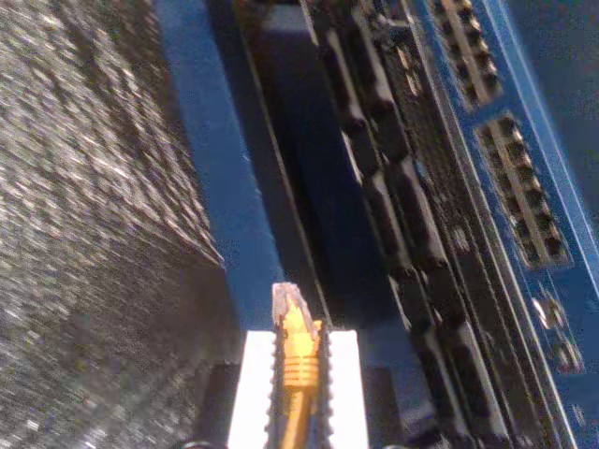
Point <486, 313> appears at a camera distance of 33.5 centimetres.
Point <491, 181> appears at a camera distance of 33.1 centimetres.
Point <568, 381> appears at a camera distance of 30.9 centimetres.
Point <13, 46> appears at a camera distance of 38.5 centimetres.
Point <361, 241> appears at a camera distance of 54.1 centimetres.
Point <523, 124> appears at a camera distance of 31.1 centimetres.
